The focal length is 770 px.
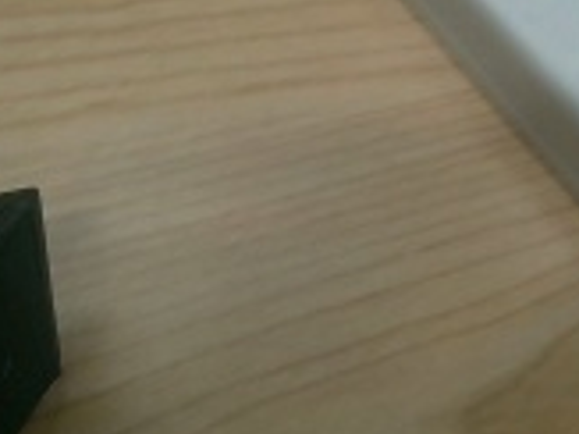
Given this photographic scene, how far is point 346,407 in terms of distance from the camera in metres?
0.105

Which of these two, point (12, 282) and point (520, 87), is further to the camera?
point (520, 87)

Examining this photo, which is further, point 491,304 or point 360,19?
point 360,19

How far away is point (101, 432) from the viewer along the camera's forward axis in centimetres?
10.3

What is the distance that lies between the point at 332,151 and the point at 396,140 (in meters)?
0.010

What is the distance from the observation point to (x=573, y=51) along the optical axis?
0.118 m

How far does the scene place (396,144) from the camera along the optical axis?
12.1 centimetres

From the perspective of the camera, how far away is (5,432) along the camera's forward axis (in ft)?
0.264

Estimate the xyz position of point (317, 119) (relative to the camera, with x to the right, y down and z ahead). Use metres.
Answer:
(0.005, -0.016, 0.123)

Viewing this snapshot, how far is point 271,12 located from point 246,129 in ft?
0.077

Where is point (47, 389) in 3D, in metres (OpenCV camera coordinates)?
(-0.030, 0.022, 0.101)

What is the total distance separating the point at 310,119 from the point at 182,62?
0.075 ft

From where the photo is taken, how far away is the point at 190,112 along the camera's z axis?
0.402 feet

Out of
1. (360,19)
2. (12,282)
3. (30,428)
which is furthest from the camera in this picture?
(360,19)

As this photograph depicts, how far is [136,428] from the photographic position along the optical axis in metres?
0.103

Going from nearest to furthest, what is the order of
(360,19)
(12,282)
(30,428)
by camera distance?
(12,282) < (30,428) < (360,19)

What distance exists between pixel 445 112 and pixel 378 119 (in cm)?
1.1

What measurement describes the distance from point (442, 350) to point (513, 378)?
0.035 ft

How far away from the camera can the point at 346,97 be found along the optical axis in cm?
12.5

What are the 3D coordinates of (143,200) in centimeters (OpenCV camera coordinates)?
(-2.1, -0.2, 11.6)

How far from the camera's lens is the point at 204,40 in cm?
12.8
